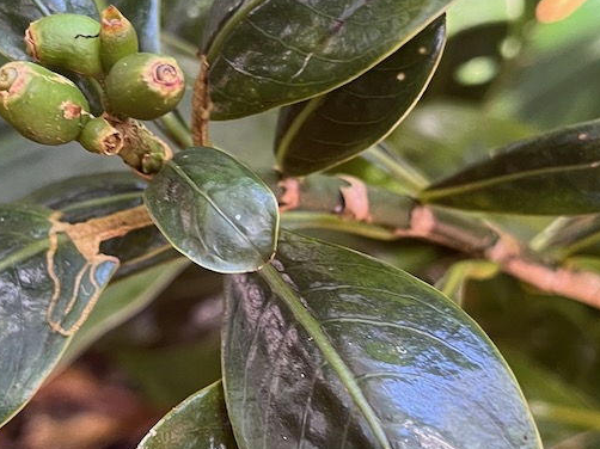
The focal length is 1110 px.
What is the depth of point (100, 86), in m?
0.174
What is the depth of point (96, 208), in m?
0.202
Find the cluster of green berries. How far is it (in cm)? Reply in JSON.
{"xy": [92, 62], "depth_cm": 17.2}
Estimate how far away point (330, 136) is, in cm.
21.4
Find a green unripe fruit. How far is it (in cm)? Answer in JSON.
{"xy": [40, 103], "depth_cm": 16.2}
